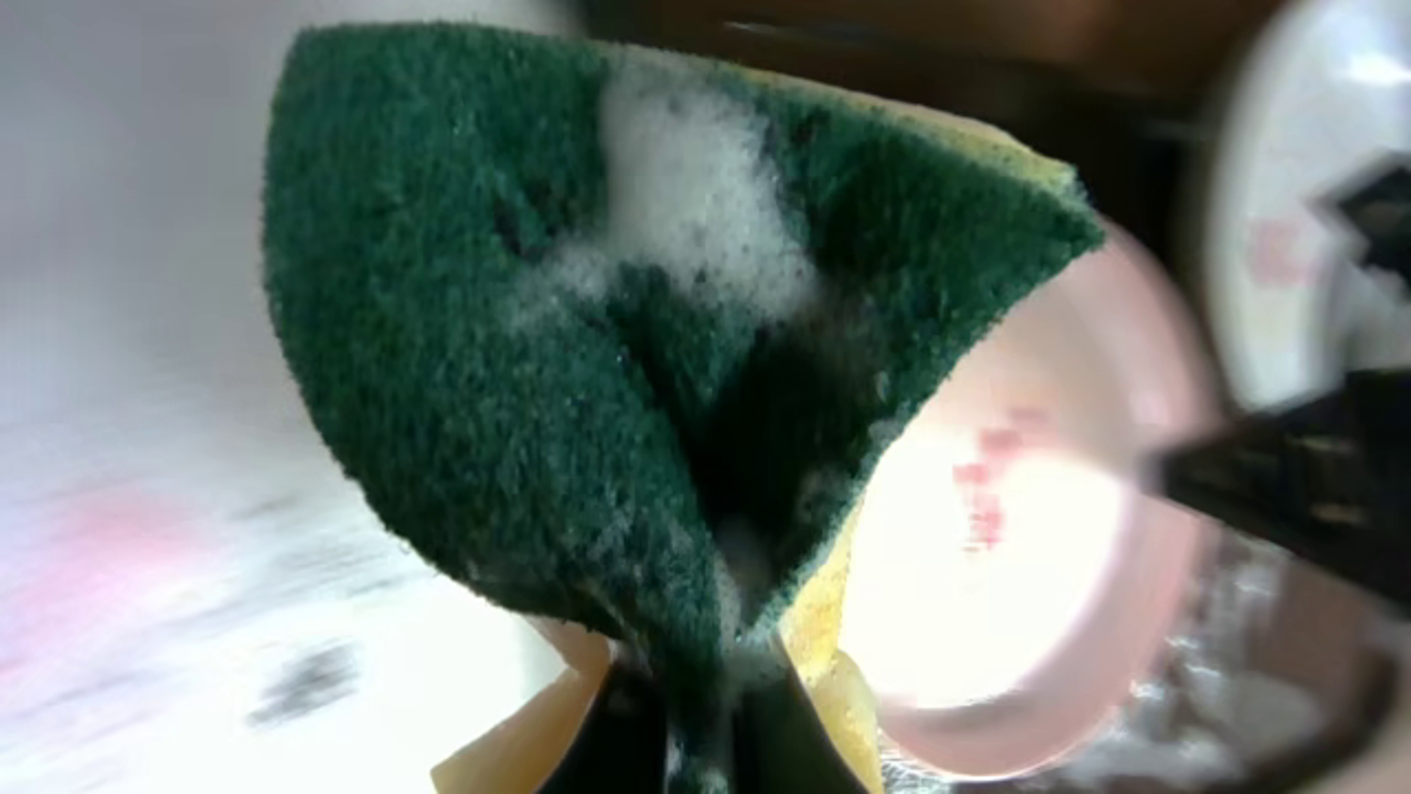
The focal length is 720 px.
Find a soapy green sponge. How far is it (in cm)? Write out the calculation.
Location: (640, 272)
Opposite edges: (510, 607), (726, 66)
Span in pixels = √((726 - 510)² + (607 - 66)²) = 583 px
True span ≈ 6.0 cm
Depth = focal length × true span / span in pixels = 720 × 6.0 / 583 = 7.4 cm
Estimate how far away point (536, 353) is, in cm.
7.1
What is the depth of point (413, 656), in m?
0.165
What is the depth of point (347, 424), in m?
0.072
